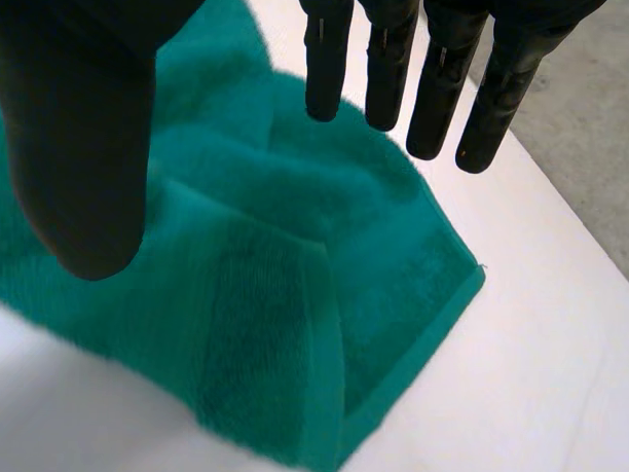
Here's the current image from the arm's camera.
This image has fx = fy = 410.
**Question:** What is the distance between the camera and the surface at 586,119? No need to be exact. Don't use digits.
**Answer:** fifty-nine centimetres

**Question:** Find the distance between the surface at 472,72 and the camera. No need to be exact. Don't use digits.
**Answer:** sixty-seven centimetres

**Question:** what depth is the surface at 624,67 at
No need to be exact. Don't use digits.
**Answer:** fifty-four centimetres

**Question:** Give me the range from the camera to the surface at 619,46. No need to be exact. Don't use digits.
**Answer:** fifty-four centimetres

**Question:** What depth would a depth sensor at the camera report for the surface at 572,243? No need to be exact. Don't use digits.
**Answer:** fifty-eight centimetres

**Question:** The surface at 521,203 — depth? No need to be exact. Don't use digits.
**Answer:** fifty-six centimetres

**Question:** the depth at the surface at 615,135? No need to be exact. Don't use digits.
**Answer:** fifty-seven centimetres

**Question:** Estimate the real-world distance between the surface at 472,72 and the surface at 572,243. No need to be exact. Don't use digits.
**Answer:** thirty-two centimetres

